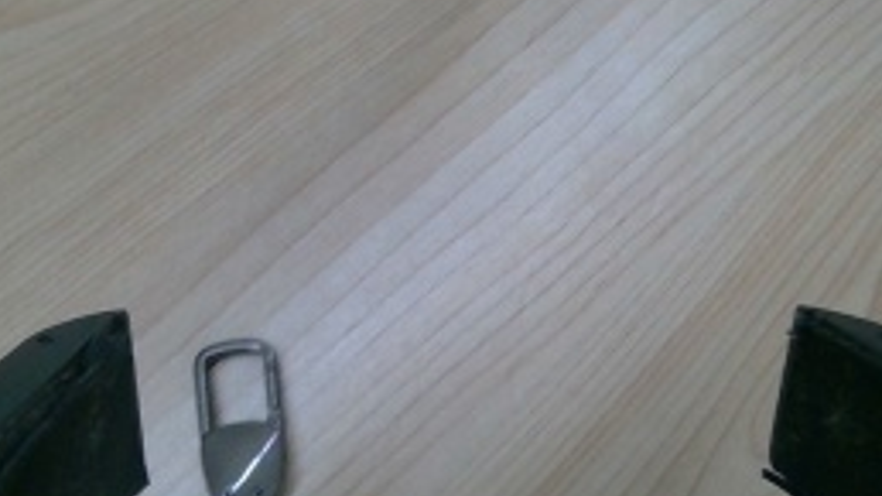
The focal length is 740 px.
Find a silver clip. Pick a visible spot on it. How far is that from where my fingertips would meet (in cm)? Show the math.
Where the fingertips would meet: at (439, 350), depth: about 11.4 cm
Silver clip: at (241, 446), depth: about 18.5 cm
Ahead = object depth - fingertip depth = 18.5 - 11.4 = 7.1 cm
Right of the fingertips: about -4.3 cm
Down from the fingertips: about 2.9 cm
Distance = sqrt(ahead^2 + right^2 + down^2) = sqrt(7.1^2 + (-4.3)^2 + 2.9^2) = 8.8 cm
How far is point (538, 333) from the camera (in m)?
0.196
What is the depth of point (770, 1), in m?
0.212
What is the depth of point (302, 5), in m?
0.217
